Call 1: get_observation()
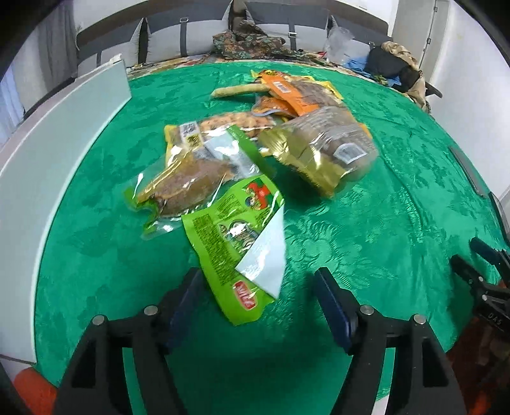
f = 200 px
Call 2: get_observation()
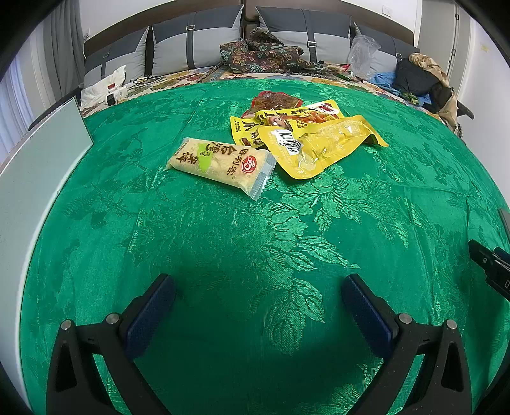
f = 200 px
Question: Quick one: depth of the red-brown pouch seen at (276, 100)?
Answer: Approximately 0.250 meters.

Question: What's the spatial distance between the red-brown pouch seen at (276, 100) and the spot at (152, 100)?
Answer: Looks like 0.282 meters.

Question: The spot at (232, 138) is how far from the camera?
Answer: Around 0.204 meters.

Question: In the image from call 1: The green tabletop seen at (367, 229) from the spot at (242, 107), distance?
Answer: Around 0.235 meters.

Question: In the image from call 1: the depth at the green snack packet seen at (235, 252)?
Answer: Roughly 0.121 meters from the viewpoint.

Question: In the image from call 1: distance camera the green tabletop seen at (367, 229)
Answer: It's roughly 0.154 meters from the lens.

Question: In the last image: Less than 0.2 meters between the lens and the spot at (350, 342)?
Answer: Yep

